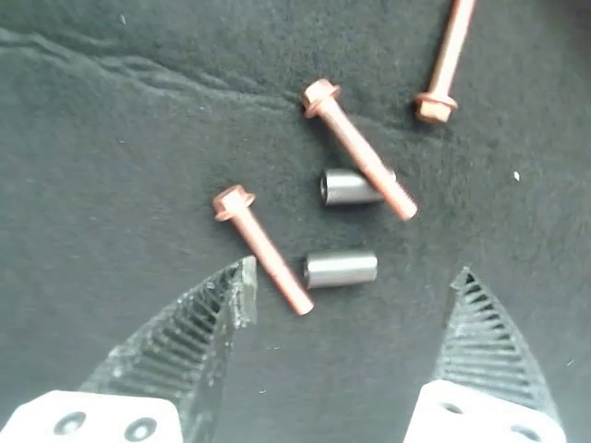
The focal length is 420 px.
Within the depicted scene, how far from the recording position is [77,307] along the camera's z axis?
207mm

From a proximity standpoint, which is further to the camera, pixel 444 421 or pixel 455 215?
pixel 455 215

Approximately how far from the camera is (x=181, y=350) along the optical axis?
0.304 ft

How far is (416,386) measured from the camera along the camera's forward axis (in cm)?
23.4

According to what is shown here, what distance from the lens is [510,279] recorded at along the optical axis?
0.746 feet

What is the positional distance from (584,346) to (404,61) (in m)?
0.192

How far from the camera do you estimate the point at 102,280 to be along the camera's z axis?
0.206 meters

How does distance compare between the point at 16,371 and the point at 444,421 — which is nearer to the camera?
the point at 444,421

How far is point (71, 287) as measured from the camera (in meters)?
0.205

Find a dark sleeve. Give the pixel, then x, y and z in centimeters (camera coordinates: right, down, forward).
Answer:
[341,269], at (2.6, 2.6, 20.4)

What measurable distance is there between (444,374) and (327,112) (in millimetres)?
129

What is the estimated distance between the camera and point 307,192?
0.209 m

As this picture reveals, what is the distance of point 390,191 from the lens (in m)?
0.186

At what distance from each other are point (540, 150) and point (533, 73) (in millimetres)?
39

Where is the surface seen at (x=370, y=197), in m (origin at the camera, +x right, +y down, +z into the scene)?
(0.039, -0.009, 0.197)

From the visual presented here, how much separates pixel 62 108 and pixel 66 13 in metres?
0.042

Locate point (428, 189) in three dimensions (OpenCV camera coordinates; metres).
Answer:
(0.072, -0.014, 0.214)
